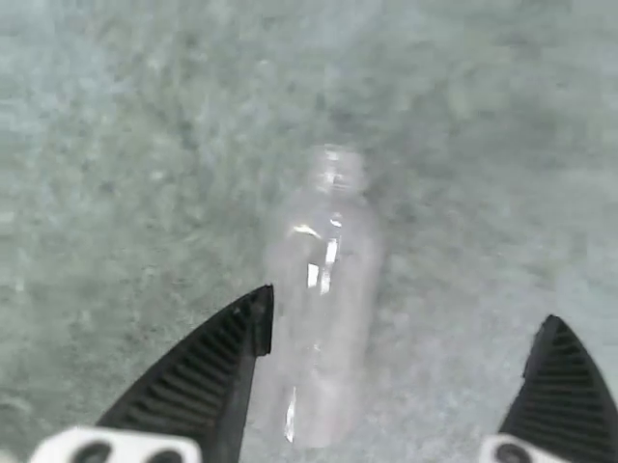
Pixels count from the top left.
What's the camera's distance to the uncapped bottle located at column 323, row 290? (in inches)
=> Estimated at 7.3 inches.
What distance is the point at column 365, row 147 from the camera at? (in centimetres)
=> 16.8 centimetres from the camera.
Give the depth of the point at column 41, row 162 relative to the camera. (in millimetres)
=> It's 156 millimetres away.
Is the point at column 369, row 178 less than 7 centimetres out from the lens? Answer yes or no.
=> no
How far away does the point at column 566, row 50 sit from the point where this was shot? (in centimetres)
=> Approximately 16.7 centimetres.
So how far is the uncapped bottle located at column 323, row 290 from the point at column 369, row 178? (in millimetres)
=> The distance is about 51 millimetres.
